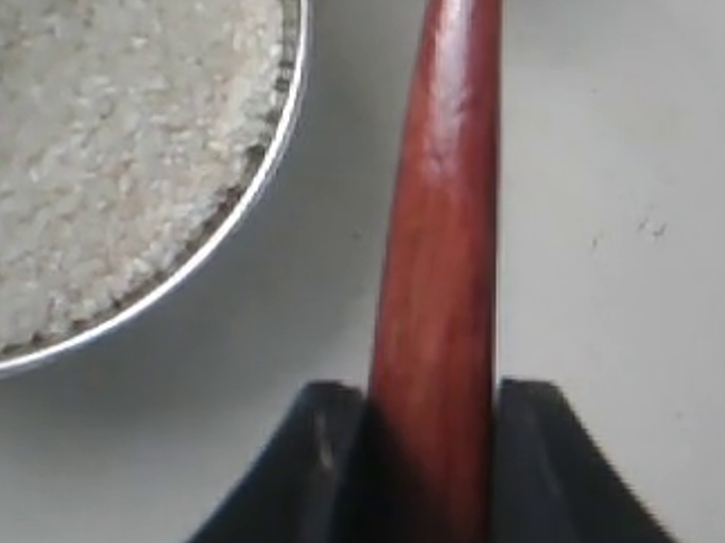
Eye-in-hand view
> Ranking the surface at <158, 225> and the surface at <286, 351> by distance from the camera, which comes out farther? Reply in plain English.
The surface at <286, 351> is further away.
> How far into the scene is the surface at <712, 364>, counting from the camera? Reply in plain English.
That's 29.4 centimetres.
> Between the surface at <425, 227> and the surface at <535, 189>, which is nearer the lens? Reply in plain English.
The surface at <425, 227> is in front.
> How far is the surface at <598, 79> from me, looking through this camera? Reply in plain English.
The camera is 28.3 centimetres from the surface at <598, 79>.
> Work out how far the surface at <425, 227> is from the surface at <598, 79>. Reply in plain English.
I get 18.6 centimetres.
